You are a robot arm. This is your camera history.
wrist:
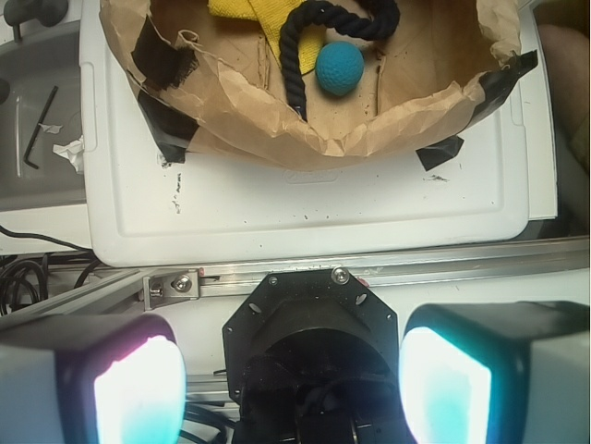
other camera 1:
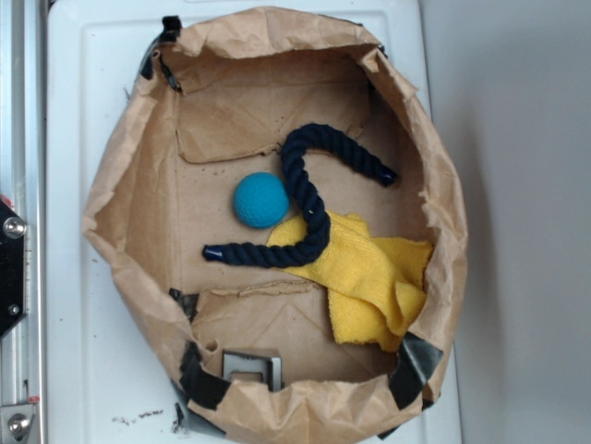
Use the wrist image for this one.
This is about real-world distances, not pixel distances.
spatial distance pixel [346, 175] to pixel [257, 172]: 0.08 m
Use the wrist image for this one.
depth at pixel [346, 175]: 0.26 m
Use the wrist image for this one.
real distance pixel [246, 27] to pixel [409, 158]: 0.18 m
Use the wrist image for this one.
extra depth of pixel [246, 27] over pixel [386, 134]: 0.09 m
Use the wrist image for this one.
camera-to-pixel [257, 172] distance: 0.26 m
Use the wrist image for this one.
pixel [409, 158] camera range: 0.26 m
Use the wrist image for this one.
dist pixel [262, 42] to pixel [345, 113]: 0.09 m
